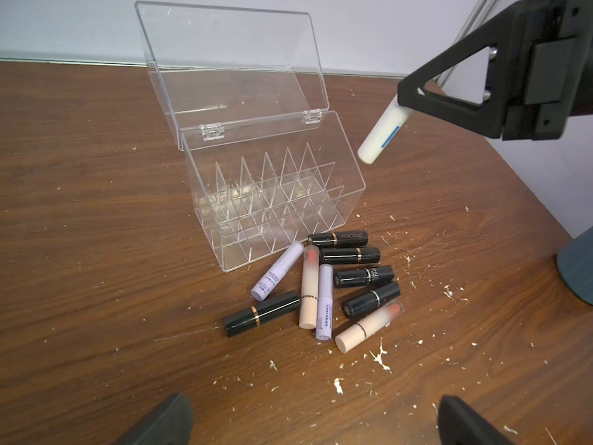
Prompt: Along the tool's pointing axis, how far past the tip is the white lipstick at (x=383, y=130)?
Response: 0.183 m

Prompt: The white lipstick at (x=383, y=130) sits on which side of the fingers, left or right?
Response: right

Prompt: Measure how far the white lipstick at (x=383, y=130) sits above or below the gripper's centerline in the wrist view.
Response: 0.074 m up

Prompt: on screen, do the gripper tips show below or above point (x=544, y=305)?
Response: below

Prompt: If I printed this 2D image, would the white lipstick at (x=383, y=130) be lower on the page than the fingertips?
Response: no

